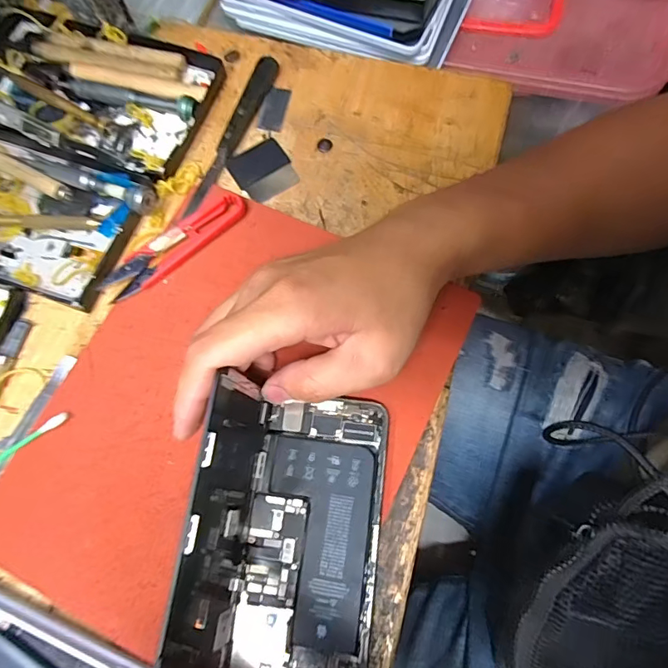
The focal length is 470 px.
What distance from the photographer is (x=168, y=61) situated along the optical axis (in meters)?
0.339

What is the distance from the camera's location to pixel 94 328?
11.64 inches

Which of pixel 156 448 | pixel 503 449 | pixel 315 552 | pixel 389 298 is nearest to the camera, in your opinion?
pixel 389 298

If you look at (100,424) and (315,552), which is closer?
(315,552)

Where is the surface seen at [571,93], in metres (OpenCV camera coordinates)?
(0.188, -0.190, 0.375)

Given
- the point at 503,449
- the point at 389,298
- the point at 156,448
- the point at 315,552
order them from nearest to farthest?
the point at 389,298 → the point at 315,552 → the point at 156,448 → the point at 503,449

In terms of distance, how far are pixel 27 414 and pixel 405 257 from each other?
23.6cm

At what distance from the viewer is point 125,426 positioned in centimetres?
27.2

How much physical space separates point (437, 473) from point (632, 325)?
1.847 feet

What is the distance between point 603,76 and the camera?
37.3 cm

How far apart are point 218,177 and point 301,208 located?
0.061 metres

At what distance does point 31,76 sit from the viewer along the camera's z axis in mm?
339

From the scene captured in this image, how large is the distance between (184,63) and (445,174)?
8.06 inches

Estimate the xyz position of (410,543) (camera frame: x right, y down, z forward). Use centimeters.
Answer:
(4.1, 11.1, 25.2)

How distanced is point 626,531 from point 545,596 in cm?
5.6

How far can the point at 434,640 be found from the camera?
40.2 centimetres

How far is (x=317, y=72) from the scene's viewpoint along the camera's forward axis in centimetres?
34.8

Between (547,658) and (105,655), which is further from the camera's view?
(547,658)

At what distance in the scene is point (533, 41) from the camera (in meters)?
0.387

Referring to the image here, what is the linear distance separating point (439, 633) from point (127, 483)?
303 mm

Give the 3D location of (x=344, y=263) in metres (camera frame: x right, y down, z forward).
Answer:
(0.005, -0.033, 0.222)

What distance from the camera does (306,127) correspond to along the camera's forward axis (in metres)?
0.336

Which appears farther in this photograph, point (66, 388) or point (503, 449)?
point (503, 449)
